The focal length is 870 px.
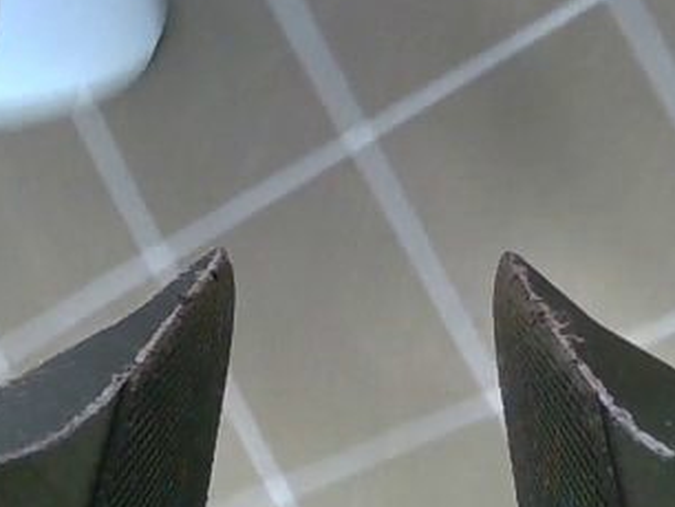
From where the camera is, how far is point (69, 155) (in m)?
0.38

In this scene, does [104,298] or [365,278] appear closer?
[365,278]

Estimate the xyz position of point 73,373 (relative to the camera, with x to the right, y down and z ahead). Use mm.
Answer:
(-29, 13, 98)

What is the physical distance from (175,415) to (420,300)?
0.726ft

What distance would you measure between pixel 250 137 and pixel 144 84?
2.09 inches

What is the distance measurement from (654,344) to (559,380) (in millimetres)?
209

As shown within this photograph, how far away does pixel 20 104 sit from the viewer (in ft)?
0.95

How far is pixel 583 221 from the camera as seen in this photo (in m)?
0.29

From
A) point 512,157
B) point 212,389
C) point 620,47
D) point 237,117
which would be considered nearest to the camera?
point 212,389

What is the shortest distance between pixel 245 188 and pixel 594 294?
0.456ft

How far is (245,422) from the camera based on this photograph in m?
0.36

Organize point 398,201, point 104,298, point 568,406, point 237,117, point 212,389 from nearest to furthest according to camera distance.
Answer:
point 568,406 < point 212,389 < point 398,201 < point 237,117 < point 104,298

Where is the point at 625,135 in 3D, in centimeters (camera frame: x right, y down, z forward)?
(9.6, -3.9, 28.1)

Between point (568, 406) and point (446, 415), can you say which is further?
point (446, 415)

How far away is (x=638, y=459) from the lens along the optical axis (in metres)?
0.07

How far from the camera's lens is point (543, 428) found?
0.10 meters

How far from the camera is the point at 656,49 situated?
0.27 meters

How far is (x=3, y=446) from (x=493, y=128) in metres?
0.24

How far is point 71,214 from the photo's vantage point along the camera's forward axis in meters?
0.38

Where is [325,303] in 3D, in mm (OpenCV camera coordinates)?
(-4, 19, 338)

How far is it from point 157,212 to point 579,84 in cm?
17.9

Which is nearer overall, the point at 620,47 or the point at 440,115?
the point at 620,47

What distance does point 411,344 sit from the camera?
1.072 ft
